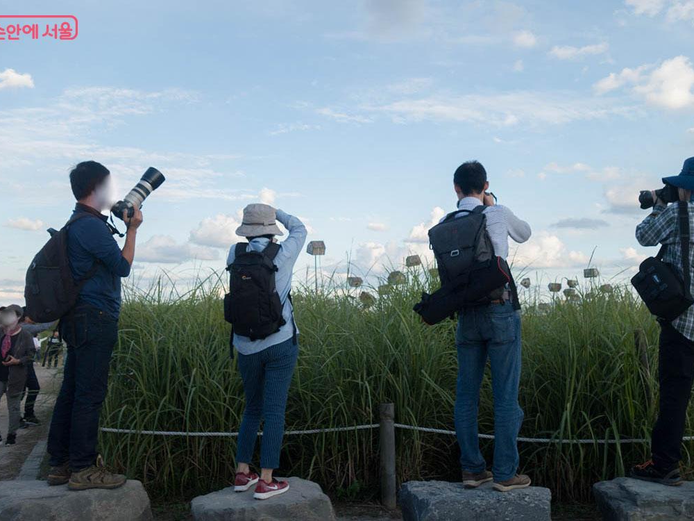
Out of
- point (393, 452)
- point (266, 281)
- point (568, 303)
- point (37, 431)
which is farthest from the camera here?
point (37, 431)

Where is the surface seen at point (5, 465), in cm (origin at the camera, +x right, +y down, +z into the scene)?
(-372, 223, 770)

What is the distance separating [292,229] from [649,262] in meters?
2.41

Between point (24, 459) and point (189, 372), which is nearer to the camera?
point (189, 372)

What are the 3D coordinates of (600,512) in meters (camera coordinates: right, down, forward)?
(1.84, 1.82, 4.94)

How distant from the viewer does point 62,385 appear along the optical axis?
15.5 ft

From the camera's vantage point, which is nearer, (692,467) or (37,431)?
(692,467)

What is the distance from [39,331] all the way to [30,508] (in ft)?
22.8

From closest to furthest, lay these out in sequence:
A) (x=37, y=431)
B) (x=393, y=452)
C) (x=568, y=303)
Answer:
1. (x=393, y=452)
2. (x=568, y=303)
3. (x=37, y=431)

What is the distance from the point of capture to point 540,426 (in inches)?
221

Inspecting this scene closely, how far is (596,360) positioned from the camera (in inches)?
218

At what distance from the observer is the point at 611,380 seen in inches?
214

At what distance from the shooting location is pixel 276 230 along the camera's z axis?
4.55 m

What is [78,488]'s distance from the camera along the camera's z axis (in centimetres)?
466

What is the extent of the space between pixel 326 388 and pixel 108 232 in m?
2.17

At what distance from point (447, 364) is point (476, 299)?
1792mm

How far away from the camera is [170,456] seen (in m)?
5.53

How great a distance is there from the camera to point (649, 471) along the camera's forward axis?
4.85 m

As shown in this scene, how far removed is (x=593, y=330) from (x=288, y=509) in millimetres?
2990

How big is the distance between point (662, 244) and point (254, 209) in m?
2.81

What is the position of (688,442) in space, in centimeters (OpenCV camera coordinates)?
(278, 148, 551)

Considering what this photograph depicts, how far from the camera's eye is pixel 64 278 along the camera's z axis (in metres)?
4.41

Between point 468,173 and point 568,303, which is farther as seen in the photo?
point 568,303
